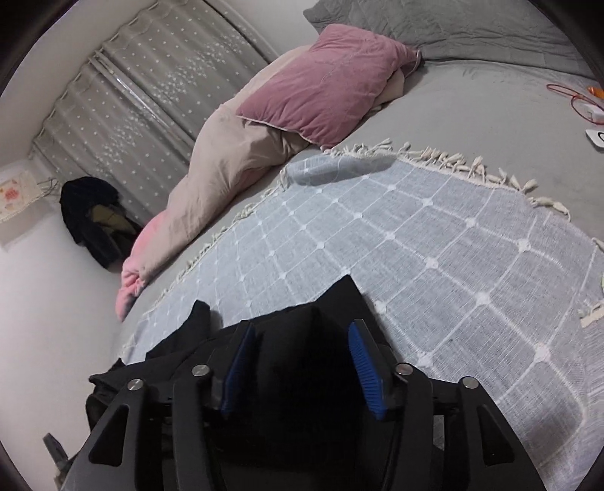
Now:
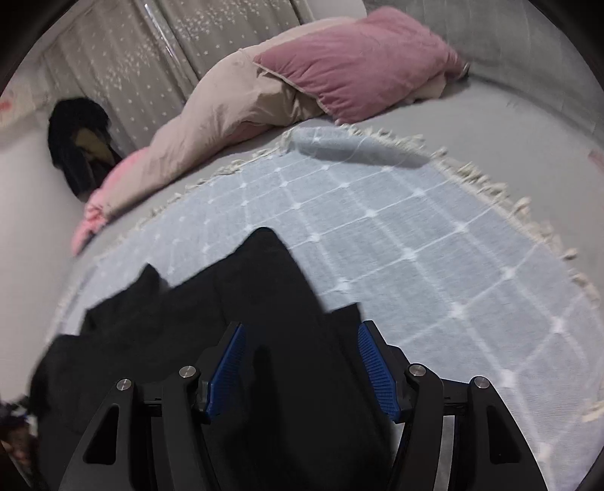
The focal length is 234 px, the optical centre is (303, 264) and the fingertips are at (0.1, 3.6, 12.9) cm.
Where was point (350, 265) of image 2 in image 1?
[349, 256]
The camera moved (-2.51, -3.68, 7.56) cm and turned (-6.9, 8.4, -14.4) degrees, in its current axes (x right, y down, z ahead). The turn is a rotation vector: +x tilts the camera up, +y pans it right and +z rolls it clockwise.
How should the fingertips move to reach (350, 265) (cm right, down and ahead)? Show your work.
In image 1: (349, 256)
Lens distortion: small
Corrected for the turn = (349, 256) rotated by (6.9, -8.4, 14.4) degrees = (319, 236)
Shift in x = 319 - 350 = -31 px
Pixels from centre = 319 - 303 = 16 px
Depth = (focal length × move right - pixels from centre × move ahead) / shift = (234 × (-2.51) - 16 × 7.56) / (-31) = (-587.34 - 120.96) / (-31) = -708.3 / (-31) = 22.8 cm
Right of the camera = (x - centre x) × depth / focal length = (350 - 303) × 22.8 / 234 = 4.6 cm
Down from the camera = (y - centre y) × depth / focal length = (265 - 264) × 22.8 / 234 = 0.1 cm
Offset = (right, down, depth) - fingertips = (4.6, 0.1, 22.8) - (0.1, 3.6, 12.9) = (4.5, -3.5, 9.9) cm
Between the fingers? no
